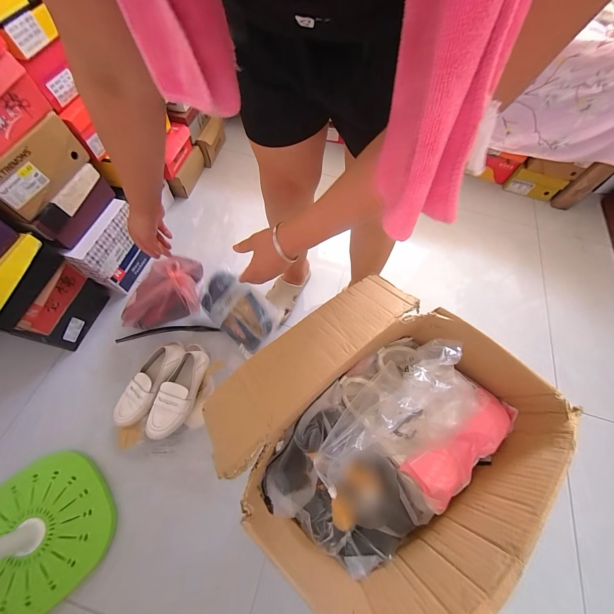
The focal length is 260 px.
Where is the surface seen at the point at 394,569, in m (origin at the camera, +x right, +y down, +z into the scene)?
(0.142, 0.426, 0.428)

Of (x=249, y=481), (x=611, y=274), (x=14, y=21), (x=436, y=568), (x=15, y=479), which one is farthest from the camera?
(x=611, y=274)

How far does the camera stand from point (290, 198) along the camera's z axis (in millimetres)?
571

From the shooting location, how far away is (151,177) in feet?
1.444

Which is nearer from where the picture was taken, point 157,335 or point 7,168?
point 7,168

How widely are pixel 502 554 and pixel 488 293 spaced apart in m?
1.974

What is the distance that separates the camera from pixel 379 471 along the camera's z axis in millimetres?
489

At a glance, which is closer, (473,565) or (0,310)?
(473,565)

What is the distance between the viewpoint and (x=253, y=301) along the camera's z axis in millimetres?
841

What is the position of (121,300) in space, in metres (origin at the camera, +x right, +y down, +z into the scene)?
(-0.663, -0.023, 0.948)

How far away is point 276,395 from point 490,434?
383 millimetres

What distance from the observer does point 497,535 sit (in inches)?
14.18

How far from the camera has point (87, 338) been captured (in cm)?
88.1

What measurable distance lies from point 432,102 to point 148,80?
14.68 inches

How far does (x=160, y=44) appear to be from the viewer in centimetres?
16.4

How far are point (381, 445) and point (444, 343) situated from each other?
0.215m

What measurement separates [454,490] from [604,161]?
1376 mm

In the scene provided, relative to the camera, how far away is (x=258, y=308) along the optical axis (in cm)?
83.1

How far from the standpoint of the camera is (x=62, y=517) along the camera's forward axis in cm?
63.4

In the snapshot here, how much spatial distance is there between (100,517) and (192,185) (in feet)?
3.974

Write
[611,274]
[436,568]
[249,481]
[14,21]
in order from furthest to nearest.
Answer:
[611,274]
[14,21]
[436,568]
[249,481]

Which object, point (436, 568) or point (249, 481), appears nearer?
point (249, 481)

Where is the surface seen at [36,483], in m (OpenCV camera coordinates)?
(-0.687, 0.446, 0.671)
